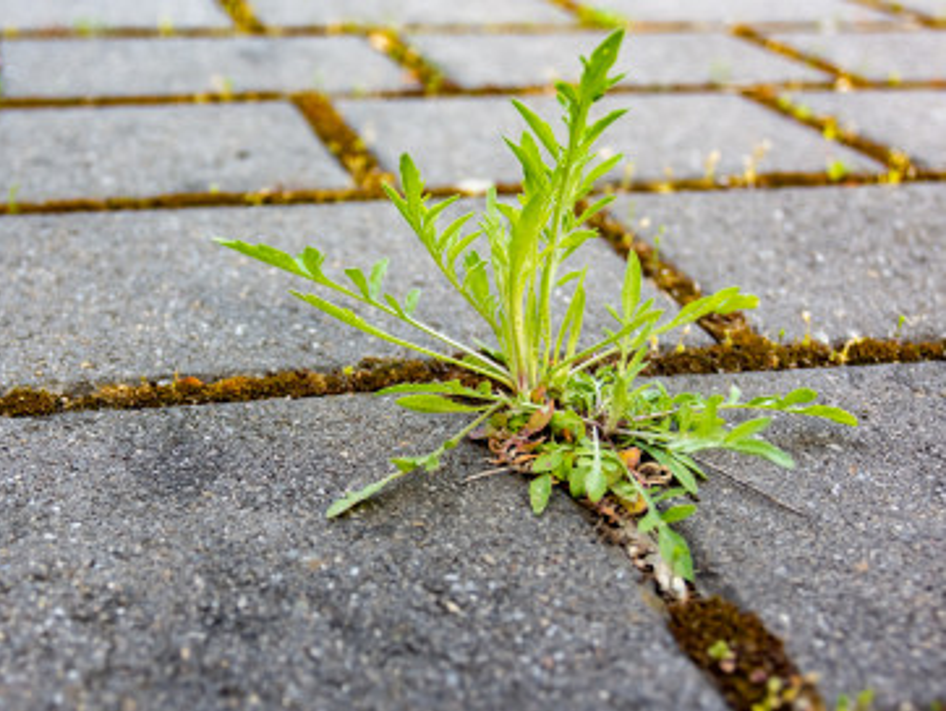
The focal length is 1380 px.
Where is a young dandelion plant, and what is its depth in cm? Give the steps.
Position in the image: (544, 351)
Opposite edges: (403, 158), (691, 576)
Apparent size = sqrt((691 - 403)**2 + (576 - 158)**2) = 508 px
Actual size ~ 12.2 cm
Depth = focal length * actual size / apparent size = 1380 * 12.2 / 508 = 33.1 cm
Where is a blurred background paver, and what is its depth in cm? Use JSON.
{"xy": [61, 155], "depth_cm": 49.2}
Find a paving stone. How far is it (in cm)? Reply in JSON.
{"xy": [202, 294], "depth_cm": 40.1}
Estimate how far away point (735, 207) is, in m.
0.460
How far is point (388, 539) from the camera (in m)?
0.311
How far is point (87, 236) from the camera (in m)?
0.432
